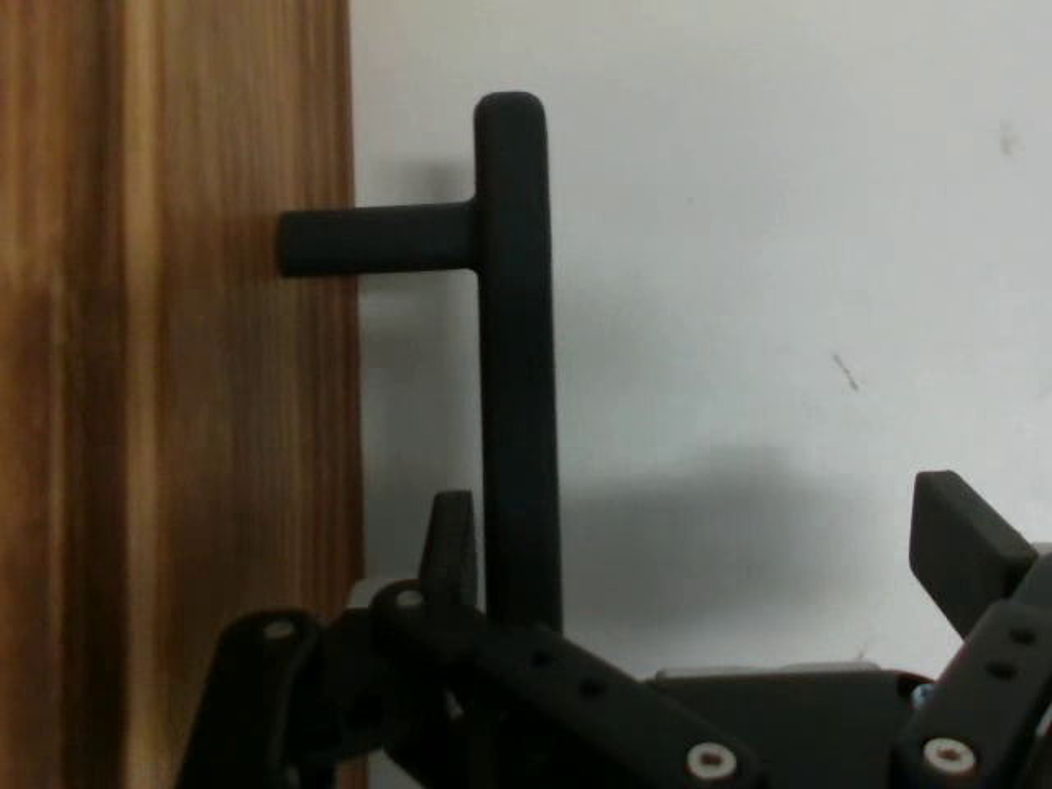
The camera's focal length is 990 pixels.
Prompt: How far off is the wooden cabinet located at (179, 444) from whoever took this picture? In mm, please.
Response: 156 mm.

